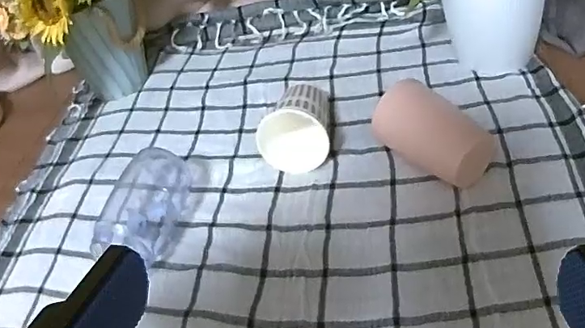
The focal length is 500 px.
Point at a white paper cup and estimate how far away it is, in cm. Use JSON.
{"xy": [292, 139], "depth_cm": 49.0}
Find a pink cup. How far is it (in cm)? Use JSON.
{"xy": [413, 121], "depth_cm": 45.6}
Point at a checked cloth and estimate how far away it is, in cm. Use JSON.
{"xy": [354, 321], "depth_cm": 35.1}
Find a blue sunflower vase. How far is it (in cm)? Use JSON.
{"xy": [103, 44], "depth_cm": 63.7}
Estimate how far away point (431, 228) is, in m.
0.417
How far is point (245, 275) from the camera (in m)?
0.402
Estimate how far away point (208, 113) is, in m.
0.624
